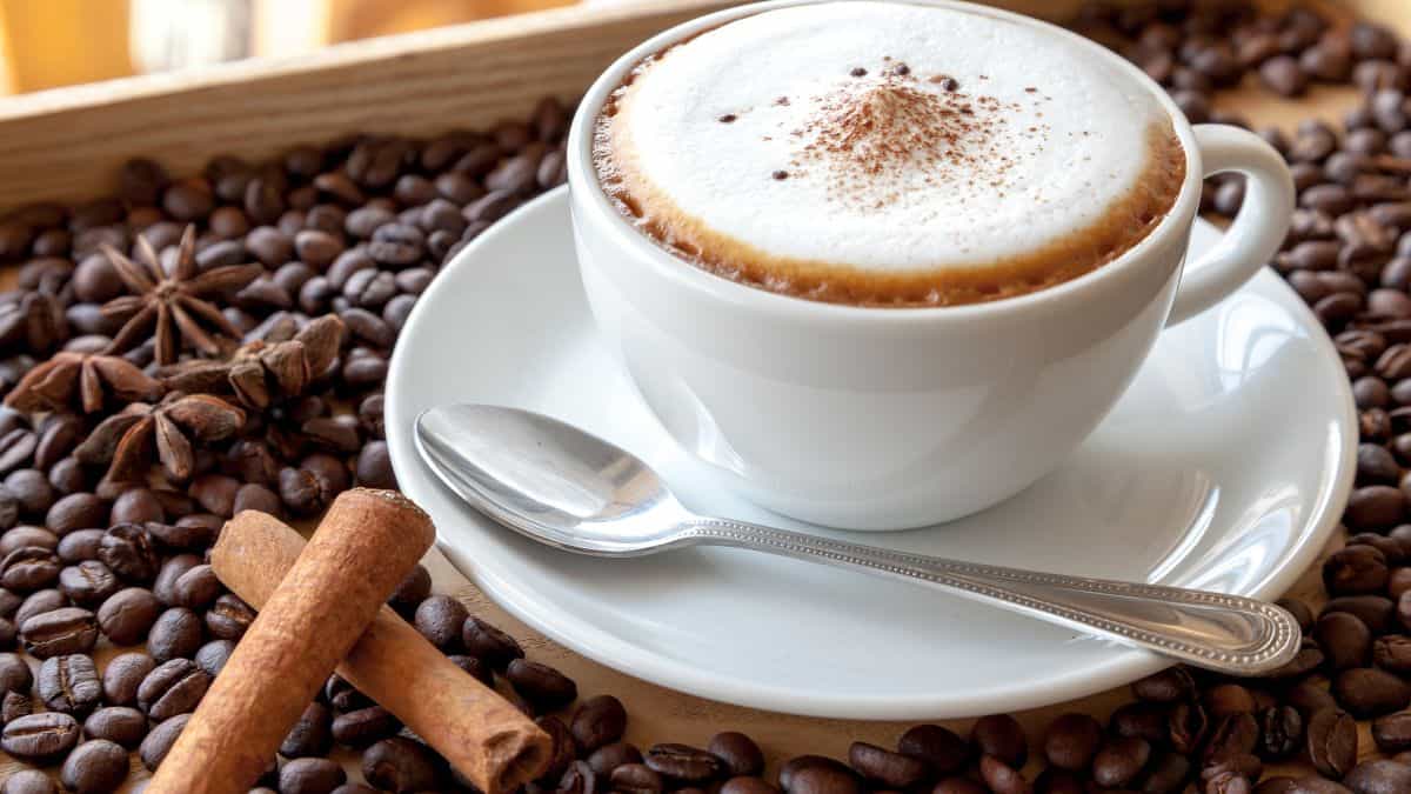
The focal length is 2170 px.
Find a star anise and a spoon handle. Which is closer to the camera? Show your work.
Star anise: pixel (263, 366), depth ~ 36.4 cm
Spoon handle: pixel (1060, 598), depth ~ 30.6 cm
Depths: 30.6 < 36.4
Answer: spoon handle
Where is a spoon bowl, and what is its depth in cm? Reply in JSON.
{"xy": [550, 480], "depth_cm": 32.8}
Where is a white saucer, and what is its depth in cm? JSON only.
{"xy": [874, 641], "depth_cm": 31.0}
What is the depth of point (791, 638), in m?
0.311
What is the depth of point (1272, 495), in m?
0.329
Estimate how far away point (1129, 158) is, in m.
0.310
